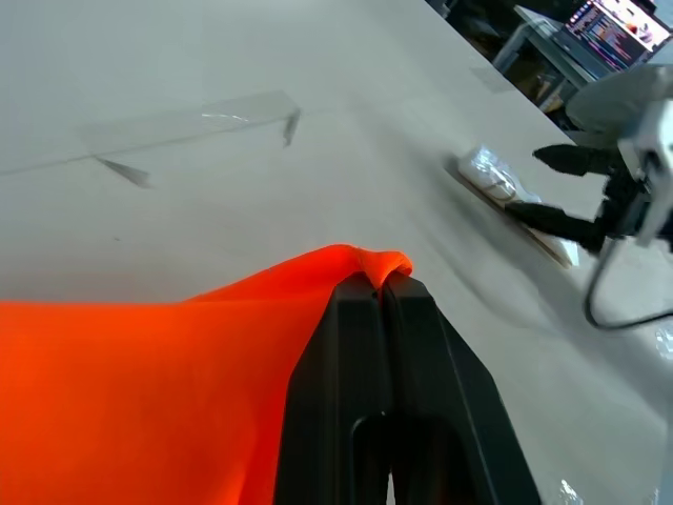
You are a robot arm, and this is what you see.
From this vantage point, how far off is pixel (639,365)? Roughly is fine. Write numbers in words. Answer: Thirty-five centimetres
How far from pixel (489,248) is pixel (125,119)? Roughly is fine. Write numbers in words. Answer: Twenty-nine centimetres
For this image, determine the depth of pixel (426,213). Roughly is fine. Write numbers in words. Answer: Thirty-four centimetres
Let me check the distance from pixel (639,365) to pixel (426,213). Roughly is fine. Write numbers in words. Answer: Twenty-three centimetres
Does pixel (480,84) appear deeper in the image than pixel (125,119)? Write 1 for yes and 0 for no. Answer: 1
